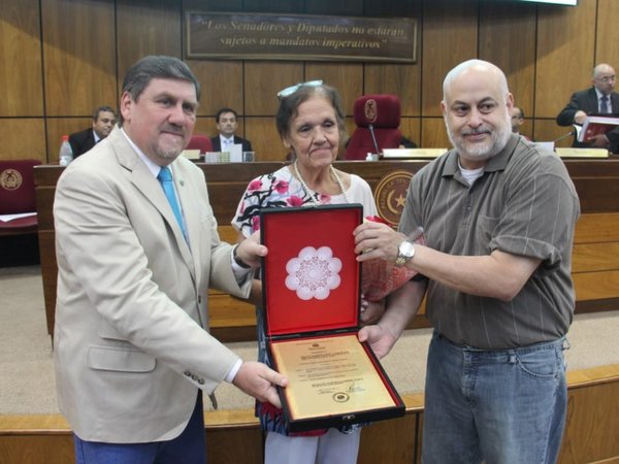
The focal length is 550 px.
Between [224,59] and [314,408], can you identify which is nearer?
[314,408]

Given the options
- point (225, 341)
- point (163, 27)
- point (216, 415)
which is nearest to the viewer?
point (216, 415)

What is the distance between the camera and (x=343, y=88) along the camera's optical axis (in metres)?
6.22

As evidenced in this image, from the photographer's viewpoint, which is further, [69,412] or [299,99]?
[299,99]

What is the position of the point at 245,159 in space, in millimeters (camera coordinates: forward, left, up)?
(3713, 432, 488)

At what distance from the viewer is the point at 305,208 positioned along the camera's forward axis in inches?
48.6

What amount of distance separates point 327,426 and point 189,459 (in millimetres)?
520

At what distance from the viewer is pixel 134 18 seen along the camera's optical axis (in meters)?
5.59

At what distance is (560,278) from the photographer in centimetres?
132

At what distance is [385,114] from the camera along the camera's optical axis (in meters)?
4.10

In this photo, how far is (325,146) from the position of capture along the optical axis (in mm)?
1556

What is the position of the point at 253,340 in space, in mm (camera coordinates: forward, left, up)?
(2996, 304, -589)

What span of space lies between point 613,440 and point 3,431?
7.81 feet

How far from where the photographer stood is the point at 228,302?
9.53 feet

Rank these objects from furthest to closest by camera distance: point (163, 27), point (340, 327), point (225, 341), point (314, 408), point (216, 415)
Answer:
point (163, 27)
point (225, 341)
point (216, 415)
point (340, 327)
point (314, 408)

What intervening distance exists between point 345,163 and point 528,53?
468 cm

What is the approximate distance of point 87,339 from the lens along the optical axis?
1.21 meters

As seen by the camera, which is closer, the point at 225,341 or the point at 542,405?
the point at 542,405

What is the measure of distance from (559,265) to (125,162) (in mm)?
1011

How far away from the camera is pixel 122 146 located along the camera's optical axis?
1.24 meters

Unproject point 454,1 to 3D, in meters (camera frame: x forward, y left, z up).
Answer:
(6.26, -1.64, 2.61)

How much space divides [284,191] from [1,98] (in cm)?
486

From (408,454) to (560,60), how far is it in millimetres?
5935
